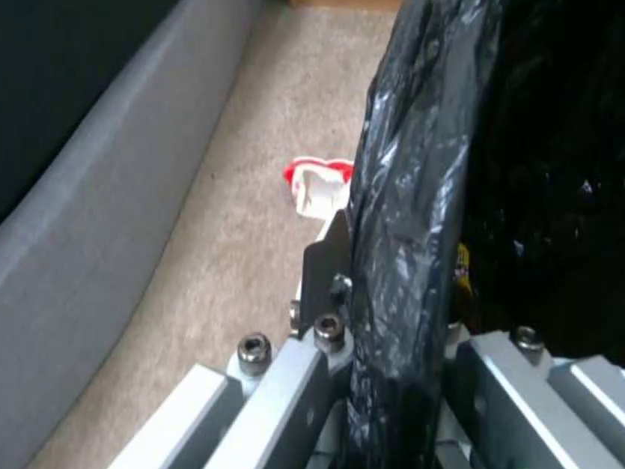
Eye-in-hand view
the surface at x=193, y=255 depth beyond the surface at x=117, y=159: 3.6 in
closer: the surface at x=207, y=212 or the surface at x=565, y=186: The surface at x=565, y=186
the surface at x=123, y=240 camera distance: 18.7 in
